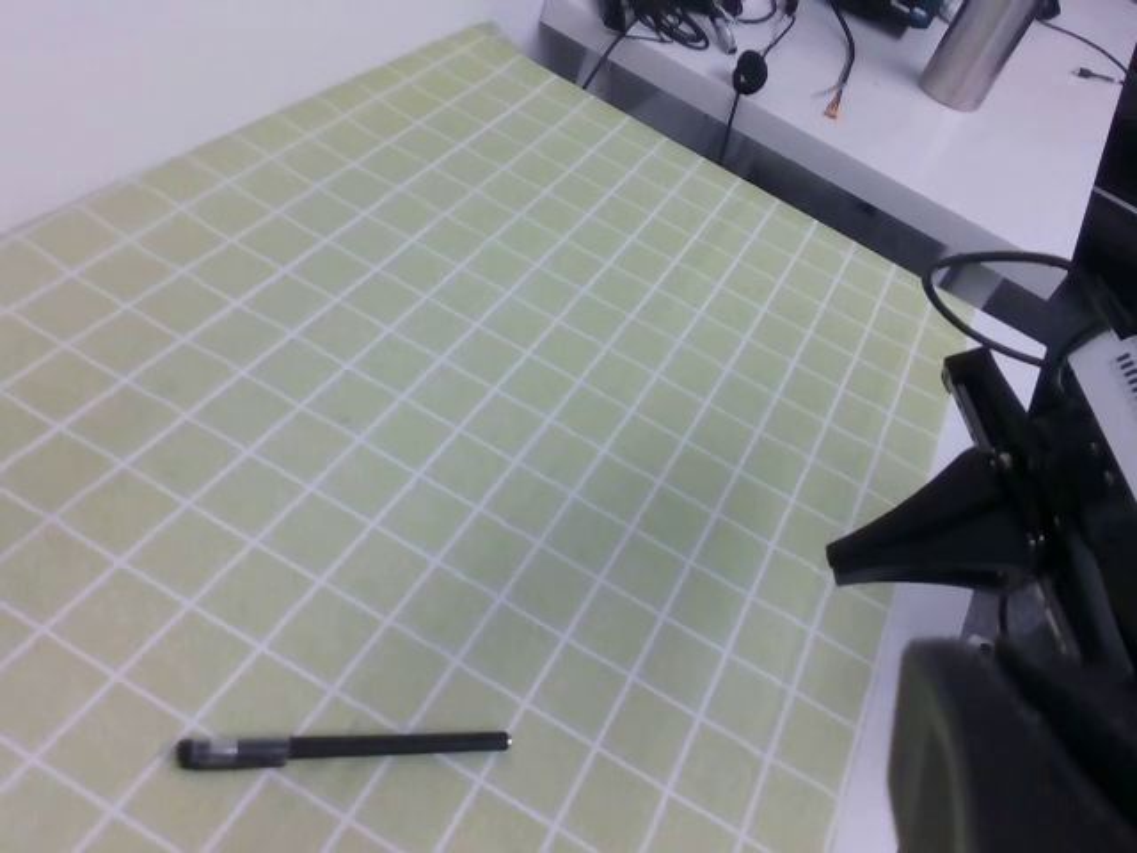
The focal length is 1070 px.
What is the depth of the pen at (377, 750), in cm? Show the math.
Real span: about 14.5 cm
Opposite edges: (176, 754), (507, 748)
Span in the image = sqrt((507 - 176)^2 + (754 - 748)^2) = 331 px
Distance = focal length * real span / span in the image = 1070 * 14.5 / 331 = 46.9 cm
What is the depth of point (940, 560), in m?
0.41
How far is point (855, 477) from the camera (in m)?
0.73
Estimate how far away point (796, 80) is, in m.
1.01
